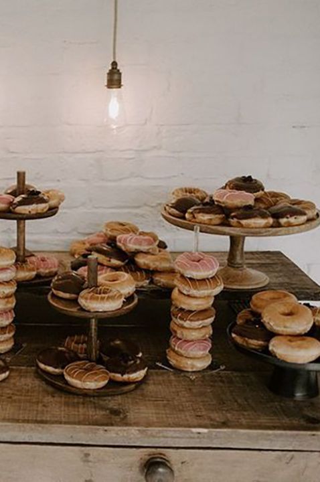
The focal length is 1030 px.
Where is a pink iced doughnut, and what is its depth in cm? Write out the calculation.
Position in the image: (196, 265)
Endpoints: (175, 263), (218, 267)
Size in pixels = √((218 − 175)² + (267 − 263)²) = 43 px
Actual size ≈ 8.4 cm
Distance from the camera = focal length × actual size ÷ size in pixels = 1030 × 8.4 ÷ 43 = 201.2 cm
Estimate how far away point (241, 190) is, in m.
2.15
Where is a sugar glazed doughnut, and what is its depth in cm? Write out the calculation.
Position in the image: (270, 298)
Endpoints: (250, 303), (293, 294)
Size in pixels = √((293 − 250)² + (303 − 294)²) = 44 px
Actual size ≈ 8.7 cm
Distance from the camera = focal length × actual size ÷ size in pixels = 1030 × 8.7 ÷ 44 = 203.7 cm
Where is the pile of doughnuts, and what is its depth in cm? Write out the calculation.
Position in the image: (240, 206)
Endpoints: (168, 202), (316, 210)
Size in pixels = √((316 − 168)² + (210 − 202)²) = 148 px
Actual size ≈ 30.1 cm
Distance from the camera = focal length × actual size ÷ size in pixels = 1030 × 30.1 ÷ 148 = 209.5 cm
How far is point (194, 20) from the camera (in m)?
2.35
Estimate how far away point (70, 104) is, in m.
2.38
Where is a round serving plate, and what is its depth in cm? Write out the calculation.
Position in the image: (82, 391)
Endpoints: (38, 374), (134, 389)
Size in pixels = √((134 − 38)² + (389 − 374)²) = 97 px
Actual size ≈ 18.2 cm
Distance from the camera = focal length × actual size ÷ size in pixels = 1030 × 18.2 ÷ 97 = 193.3 cm
